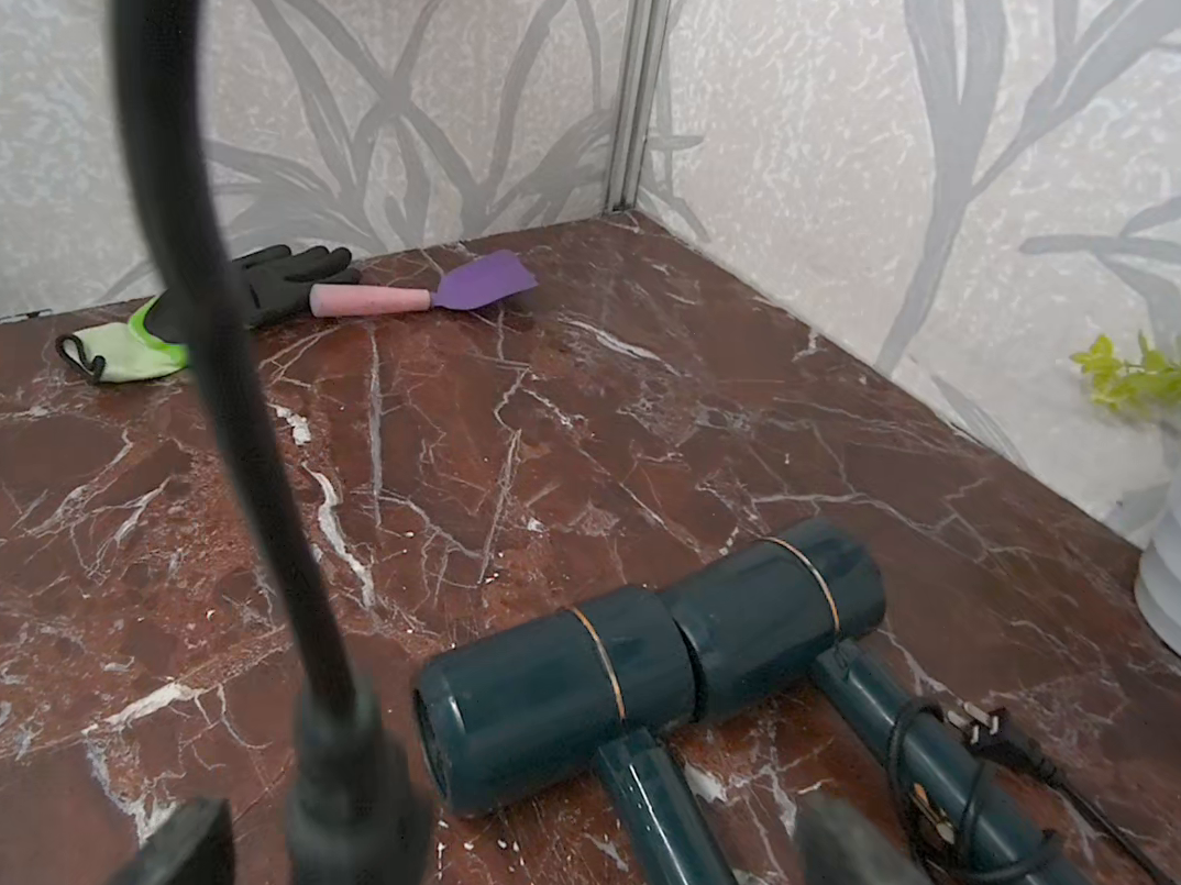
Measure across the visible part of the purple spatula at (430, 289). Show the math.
Physical size ≈ 19.8 cm
Endpoints: (312, 311), (529, 272)
Size in pixels = √((529 - 312)² + (311 - 272)²) = 220 px
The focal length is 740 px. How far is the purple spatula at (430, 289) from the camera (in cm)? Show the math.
Distance from the camera = focal length · physical size / size in pixels = 740 · 19.8 / 220 = 66.6 cm
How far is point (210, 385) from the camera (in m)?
0.062
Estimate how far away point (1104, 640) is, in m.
0.434
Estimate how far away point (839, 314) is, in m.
0.703
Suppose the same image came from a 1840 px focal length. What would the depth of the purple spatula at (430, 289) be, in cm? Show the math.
Distance from the camera = focal length · physical size / size in pixels = 1840 · 19.8 / 220 = 165.6 cm
